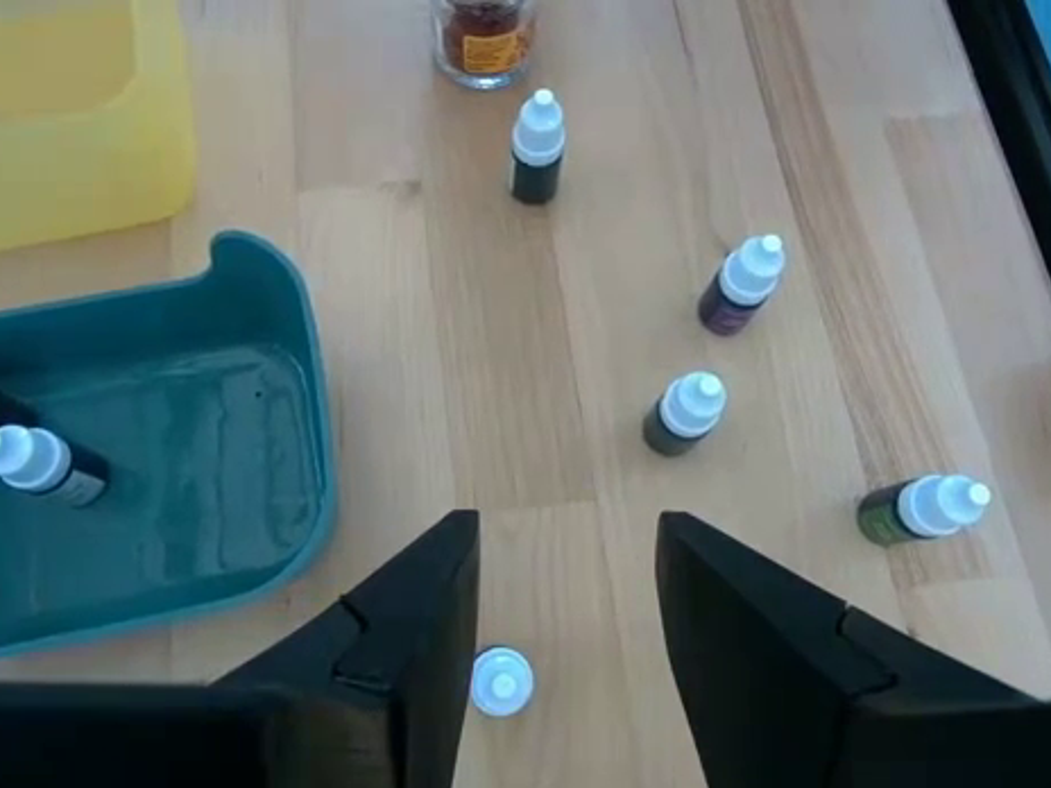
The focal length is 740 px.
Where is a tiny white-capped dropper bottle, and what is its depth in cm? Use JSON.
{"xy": [501, 678], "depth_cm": 19.3}
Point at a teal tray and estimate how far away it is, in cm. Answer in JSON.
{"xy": [257, 490], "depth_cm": 24.3}
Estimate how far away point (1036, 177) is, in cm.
29.1
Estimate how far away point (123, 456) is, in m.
0.245
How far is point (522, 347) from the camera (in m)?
0.262
